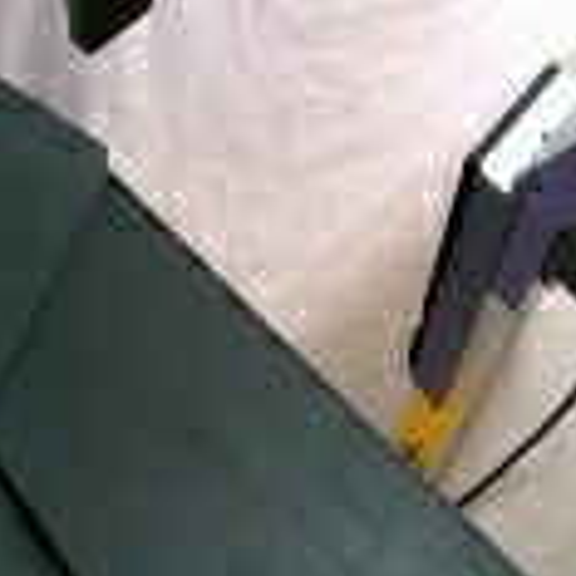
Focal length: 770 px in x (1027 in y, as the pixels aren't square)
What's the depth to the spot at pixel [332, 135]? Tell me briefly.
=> 0.686 metres.
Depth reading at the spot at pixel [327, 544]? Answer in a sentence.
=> The camera is 0.477 metres from the spot at pixel [327, 544].
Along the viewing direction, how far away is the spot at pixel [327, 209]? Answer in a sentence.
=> It's about 0.670 metres away.
